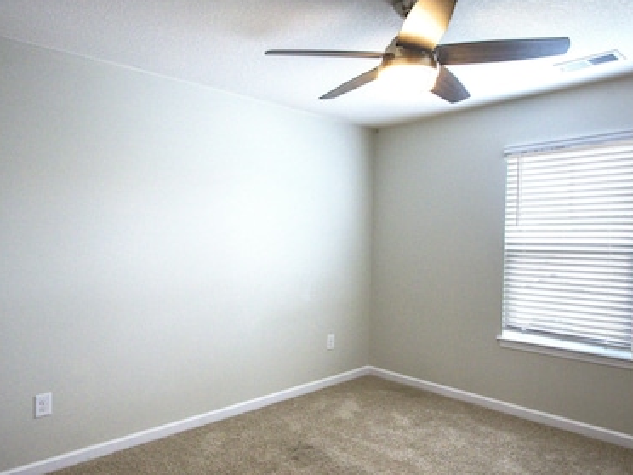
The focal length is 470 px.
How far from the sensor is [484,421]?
3.51 metres

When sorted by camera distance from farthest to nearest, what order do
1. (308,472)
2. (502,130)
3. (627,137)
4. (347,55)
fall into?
(502,130) > (627,137) > (308,472) > (347,55)

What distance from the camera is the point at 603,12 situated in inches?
91.2

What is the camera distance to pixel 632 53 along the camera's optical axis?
111 inches

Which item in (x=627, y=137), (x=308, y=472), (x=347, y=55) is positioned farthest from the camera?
(x=627, y=137)

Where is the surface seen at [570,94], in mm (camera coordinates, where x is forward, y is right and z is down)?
(3461, 1772, -991)

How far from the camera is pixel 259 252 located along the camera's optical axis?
12.3 ft

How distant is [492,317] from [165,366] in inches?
99.5

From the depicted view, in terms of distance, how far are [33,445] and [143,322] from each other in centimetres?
91

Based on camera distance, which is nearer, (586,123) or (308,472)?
(308,472)

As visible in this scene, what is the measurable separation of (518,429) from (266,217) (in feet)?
7.97

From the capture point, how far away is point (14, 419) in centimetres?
248

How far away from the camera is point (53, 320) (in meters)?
2.64

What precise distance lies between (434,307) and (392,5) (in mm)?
2635

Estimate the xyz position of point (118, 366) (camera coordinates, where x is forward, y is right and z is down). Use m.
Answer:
(2.91, -1.27, 0.83)

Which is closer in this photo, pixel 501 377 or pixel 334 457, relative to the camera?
pixel 334 457

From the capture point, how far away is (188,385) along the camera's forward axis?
10.7 ft

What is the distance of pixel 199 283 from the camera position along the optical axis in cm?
335

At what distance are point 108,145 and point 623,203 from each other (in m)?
3.34

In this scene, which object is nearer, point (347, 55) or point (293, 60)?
point (347, 55)

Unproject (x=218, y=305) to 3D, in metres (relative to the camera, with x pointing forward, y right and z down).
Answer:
(3.46, -0.74, 0.51)

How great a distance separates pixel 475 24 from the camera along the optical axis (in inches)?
96.3

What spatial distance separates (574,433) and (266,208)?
109 inches
